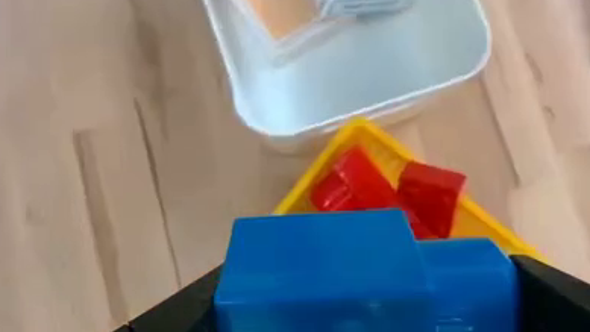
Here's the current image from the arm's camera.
Which object, pixel column 161, row 140 or the blue block @ column 310, row 310, has more distance to the camera?
Answer:
Pixel column 161, row 140.
If I'm looking through this camera, how far away is pixel column 153, row 47 (mm)?
Answer:
Roughly 342 millimeters.
From where the camera stands, is pixel column 355, row 319 or pixel column 498, row 199 closer?
Answer:
Pixel column 355, row 319.
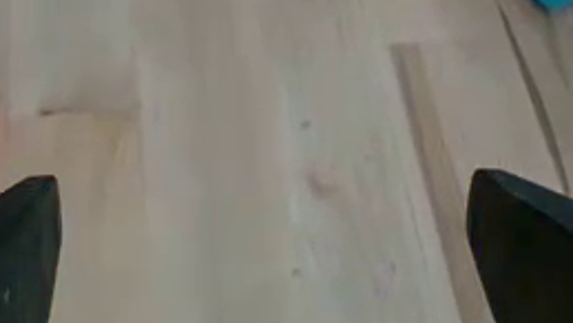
Which object, pixel column 133, row 120 or pixel column 512, row 288, has more distance to the camera?
Answer:
Pixel column 133, row 120.
If I'm looking through this camera, how far away is pixel column 217, row 113 (mm)?
Answer:
Roughly 238 millimeters.
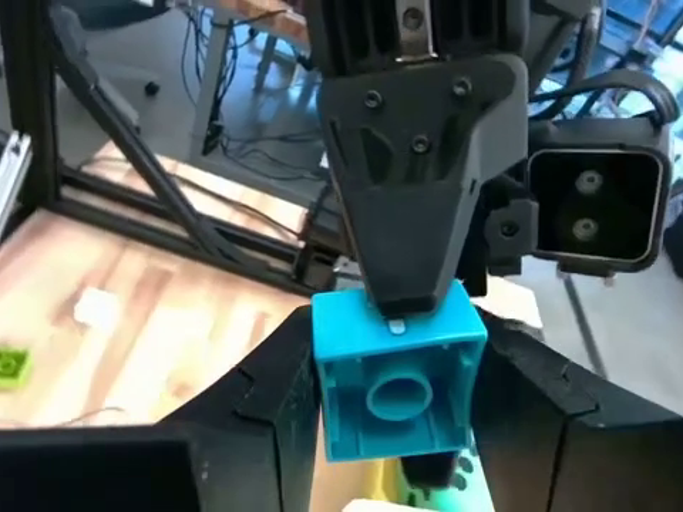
Which object, pixel column 3, row 260 or the blue building block @ column 392, row 384, has more distance to the camera?
Answer:
Pixel column 3, row 260.
If I'm looking through this camera, how far away is pixel column 464, row 73 (mm)?
Answer:
Roughly 119 millimeters.
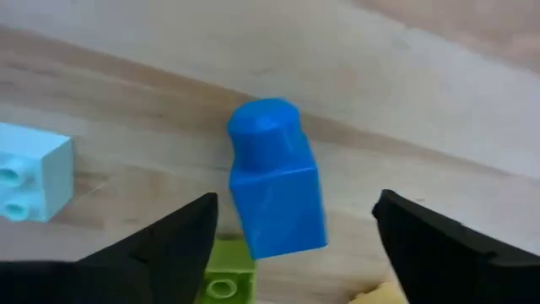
Which object, pixel column 492, row 245 or the light blue two-stud block @ column 29, row 181, has more distance to the camera?
Answer:
The light blue two-stud block @ column 29, row 181.
If I'm looking through this camera, how far away is the green block @ column 224, row 279 (mm)?
Answer:
Roughly 130 millimeters.
